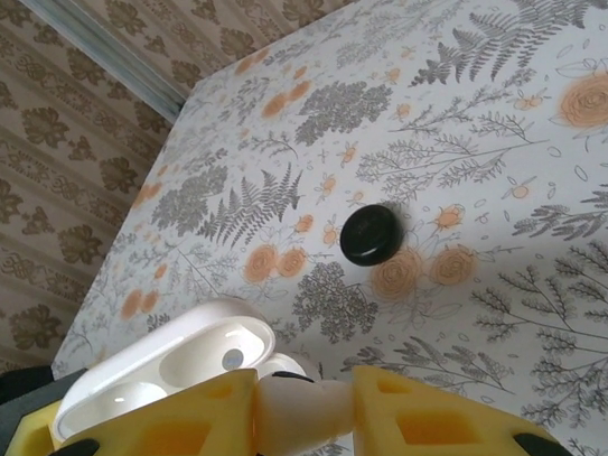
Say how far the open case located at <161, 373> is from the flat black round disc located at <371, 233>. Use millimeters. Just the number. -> 232
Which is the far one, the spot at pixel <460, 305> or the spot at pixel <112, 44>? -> spot at pixel <112, 44>
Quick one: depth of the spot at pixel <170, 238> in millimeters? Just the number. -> 558
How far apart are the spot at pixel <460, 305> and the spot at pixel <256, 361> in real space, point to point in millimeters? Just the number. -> 193
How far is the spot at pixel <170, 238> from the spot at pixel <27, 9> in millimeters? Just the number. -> 472
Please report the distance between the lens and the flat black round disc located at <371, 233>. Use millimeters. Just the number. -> 319
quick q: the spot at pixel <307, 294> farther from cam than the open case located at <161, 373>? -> yes
